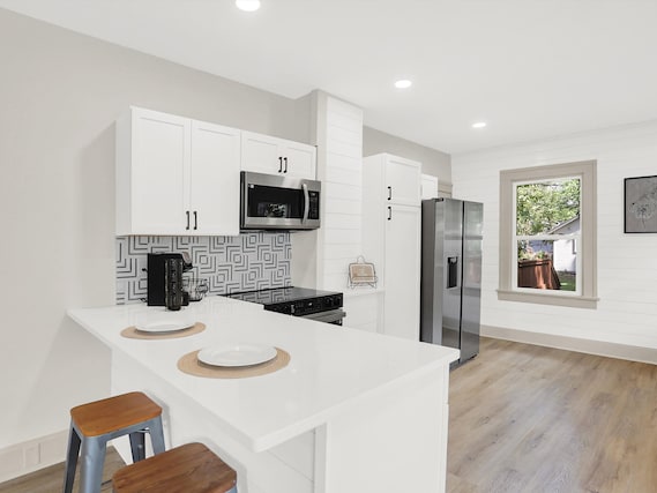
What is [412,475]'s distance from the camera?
1.32 meters

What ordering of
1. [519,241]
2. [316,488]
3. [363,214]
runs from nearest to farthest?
[316,488] → [363,214] → [519,241]

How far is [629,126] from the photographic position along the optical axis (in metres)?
4.54

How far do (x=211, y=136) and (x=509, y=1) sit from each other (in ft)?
6.38

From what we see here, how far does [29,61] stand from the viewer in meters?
2.18

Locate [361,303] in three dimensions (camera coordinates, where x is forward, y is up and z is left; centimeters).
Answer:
(347, -50, -29)

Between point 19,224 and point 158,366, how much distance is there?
5.30 ft

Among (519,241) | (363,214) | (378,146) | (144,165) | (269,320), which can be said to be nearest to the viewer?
(269,320)

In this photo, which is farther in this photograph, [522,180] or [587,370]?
[522,180]

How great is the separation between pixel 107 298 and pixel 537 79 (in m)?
3.65

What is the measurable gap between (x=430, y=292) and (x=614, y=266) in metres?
2.37

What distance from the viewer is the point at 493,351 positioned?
4.86 m

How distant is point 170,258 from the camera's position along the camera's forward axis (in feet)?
8.24

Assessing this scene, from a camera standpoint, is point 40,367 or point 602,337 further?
point 602,337

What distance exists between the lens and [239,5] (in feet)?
7.17

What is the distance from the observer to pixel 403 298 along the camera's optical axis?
393 cm

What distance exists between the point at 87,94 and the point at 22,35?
1.36 ft

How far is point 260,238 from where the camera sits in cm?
328

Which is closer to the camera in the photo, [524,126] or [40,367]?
[40,367]

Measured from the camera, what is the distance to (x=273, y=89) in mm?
3319

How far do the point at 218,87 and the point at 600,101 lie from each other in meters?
3.52

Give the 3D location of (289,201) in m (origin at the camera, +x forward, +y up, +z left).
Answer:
(3.04, 0.35, 0.31)

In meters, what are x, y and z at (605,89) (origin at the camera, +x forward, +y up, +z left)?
(3.50, 1.37, -2.41)
